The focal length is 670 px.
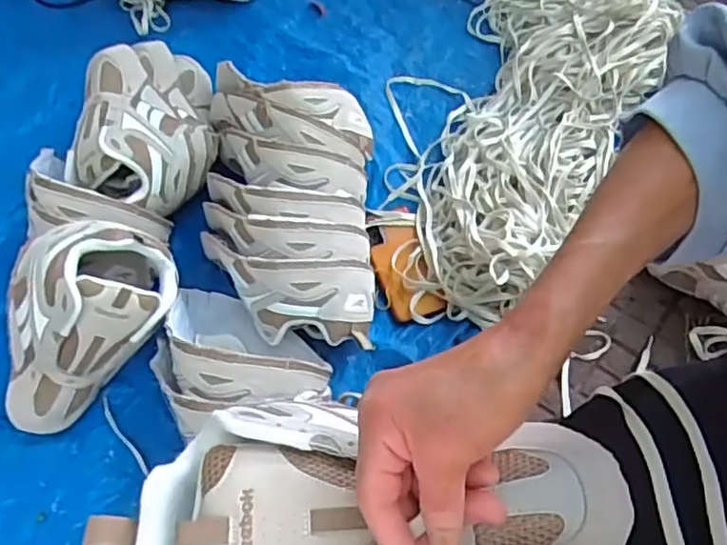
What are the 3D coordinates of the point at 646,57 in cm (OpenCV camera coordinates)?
(39.1, -29.7, 89.7)

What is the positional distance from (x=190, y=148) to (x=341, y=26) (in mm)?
384

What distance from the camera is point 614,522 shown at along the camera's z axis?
31.7 centimetres

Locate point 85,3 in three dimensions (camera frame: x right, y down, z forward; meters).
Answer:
(-0.442, -0.429, 1.094)

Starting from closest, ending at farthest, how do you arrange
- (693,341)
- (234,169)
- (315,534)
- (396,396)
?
1. (396,396)
2. (315,534)
3. (693,341)
4. (234,169)

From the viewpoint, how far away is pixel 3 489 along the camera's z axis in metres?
0.750

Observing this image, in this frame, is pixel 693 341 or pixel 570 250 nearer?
pixel 570 250

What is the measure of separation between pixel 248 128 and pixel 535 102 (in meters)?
0.392

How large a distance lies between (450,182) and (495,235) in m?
0.134

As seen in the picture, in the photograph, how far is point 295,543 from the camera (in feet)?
1.008

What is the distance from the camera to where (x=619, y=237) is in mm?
304

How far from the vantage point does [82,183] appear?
2.673 ft

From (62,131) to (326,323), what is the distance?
56.4 cm

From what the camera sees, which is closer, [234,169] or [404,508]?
[404,508]

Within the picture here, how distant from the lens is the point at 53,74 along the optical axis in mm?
1055

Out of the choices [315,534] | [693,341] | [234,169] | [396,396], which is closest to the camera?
[396,396]

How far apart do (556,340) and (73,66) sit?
0.991 metres

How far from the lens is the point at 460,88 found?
100.3cm

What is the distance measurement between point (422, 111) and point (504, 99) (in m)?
0.125

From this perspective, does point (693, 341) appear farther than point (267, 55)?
No

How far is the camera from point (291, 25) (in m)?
1.085

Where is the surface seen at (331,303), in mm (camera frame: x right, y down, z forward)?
(-34, 33, 715)

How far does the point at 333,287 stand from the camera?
0.712 m
